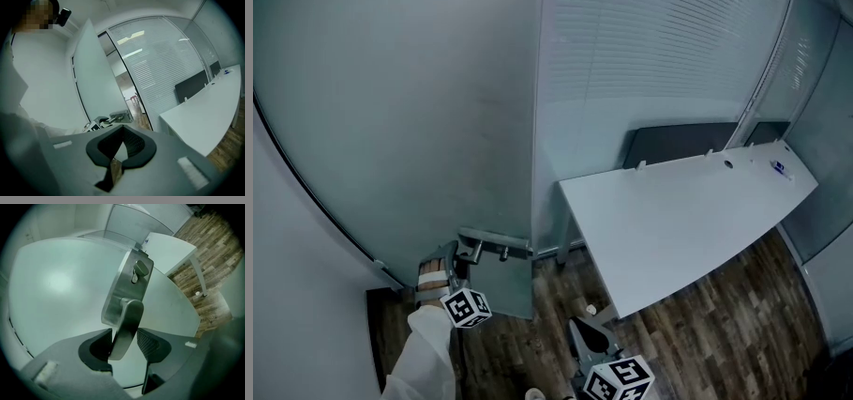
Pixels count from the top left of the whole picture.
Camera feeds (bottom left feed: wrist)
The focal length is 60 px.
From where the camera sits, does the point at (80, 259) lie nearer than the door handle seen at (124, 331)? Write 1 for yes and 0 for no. 0
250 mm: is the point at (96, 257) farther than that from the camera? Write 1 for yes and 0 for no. 1
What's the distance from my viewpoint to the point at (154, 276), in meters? 0.475 m
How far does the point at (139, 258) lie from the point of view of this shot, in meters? 0.127 m
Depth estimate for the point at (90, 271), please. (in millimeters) 479 mm
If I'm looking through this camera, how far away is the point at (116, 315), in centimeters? 12.6 cm
